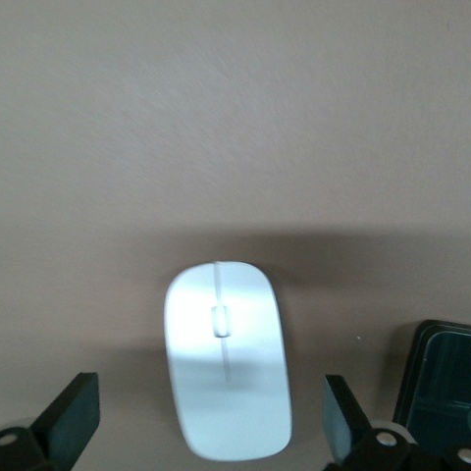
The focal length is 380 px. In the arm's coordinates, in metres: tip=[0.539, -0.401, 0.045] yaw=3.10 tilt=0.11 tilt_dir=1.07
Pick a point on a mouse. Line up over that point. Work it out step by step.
Mouse: pixel (228, 359)
Going straight down, the gripper lands at: (218, 351)
Error right in the picture ~ 0.005 m
Error up in the picture ~ -0.005 m
Picture right, in the arm's axes = (cos(yaw), sin(yaw)) = (cos(3.10), sin(3.10)) = (-0.999, 0.042)
Picture up, in the arm's axes = (-sin(yaw), cos(yaw)) = (-0.042, -0.999)
Move = error right * picture right + error up * picture up = 0.005 * (-0.999, 0.042) + (-0.005) * (-0.042, -0.999) = (-0.005, 0.005) m
Target = tip + move = (0.539, -0.401) + (-0.005, 0.005) = (0.534, -0.396) m
Length of the move = sqrt((-0.005)**2 + 0.005**2) = 0.007 m
Already lined up (within 0.02 m)? 0.007 < 0.02, so yes
